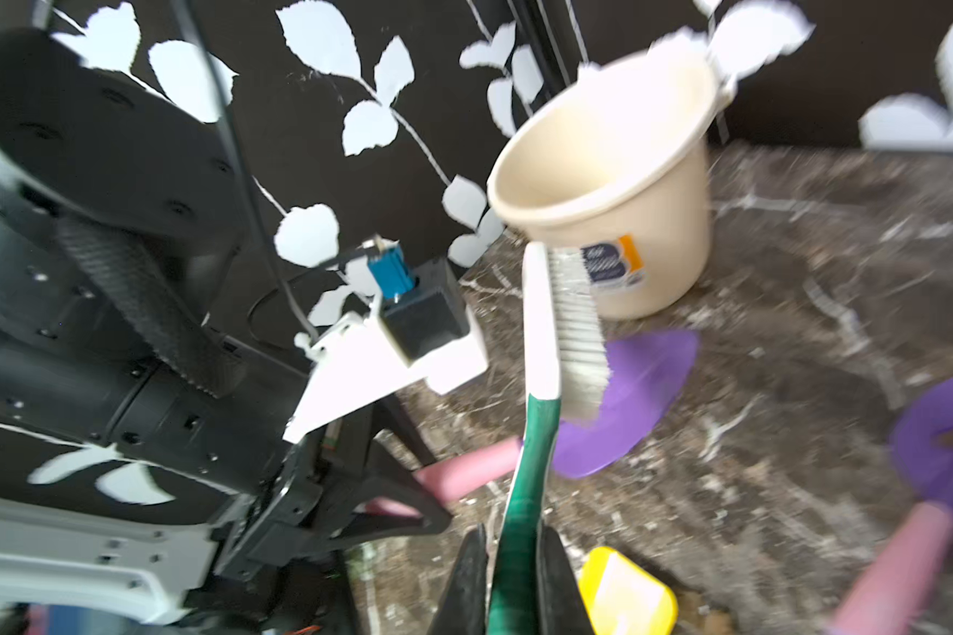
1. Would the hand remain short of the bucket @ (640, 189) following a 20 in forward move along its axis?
No.
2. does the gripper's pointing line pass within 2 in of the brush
Yes.
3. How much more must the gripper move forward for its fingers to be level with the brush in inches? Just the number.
1.8
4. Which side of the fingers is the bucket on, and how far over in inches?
3.8 right
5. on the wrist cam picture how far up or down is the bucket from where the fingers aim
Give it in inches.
2.3 up
